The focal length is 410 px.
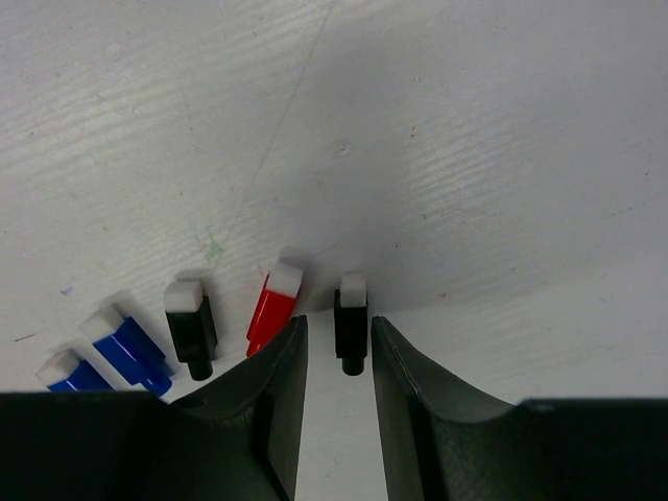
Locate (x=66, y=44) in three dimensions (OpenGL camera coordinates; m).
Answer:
(-0.082, 0.063, -0.120)

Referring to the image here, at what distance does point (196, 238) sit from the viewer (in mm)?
147

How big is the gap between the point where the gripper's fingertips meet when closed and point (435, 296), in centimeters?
3.8

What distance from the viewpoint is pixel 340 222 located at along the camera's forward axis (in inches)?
5.65

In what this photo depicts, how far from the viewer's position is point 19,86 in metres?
0.125

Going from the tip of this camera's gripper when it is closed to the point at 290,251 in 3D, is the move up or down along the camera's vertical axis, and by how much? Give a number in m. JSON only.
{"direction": "up", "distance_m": 0.020}

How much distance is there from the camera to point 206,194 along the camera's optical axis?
139 millimetres

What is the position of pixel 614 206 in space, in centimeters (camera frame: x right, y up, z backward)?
(9.4, 1.8, -14.0)

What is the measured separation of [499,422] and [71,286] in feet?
0.548

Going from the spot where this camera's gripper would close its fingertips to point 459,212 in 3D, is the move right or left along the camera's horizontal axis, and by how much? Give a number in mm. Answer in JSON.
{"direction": "right", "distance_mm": 42}

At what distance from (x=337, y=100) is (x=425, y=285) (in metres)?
0.073

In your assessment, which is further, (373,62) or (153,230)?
(153,230)

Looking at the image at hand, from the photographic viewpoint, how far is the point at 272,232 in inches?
5.72

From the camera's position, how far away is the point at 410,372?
3.57 inches

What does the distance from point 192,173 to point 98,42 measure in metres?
0.045

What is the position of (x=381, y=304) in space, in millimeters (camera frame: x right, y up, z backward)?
(15, -18, -158)

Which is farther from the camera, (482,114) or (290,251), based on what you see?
(290,251)

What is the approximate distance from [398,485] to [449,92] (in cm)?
10.7

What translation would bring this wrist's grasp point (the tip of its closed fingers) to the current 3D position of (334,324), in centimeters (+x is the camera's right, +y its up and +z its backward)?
(-0.2, -0.8, -1.2)

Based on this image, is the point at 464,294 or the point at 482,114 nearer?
the point at 482,114

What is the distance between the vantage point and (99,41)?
11.9 cm

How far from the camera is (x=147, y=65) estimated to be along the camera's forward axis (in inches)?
4.81

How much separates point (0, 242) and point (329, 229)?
4.73 inches

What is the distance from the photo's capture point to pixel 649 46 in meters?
0.119

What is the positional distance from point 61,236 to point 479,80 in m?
0.152
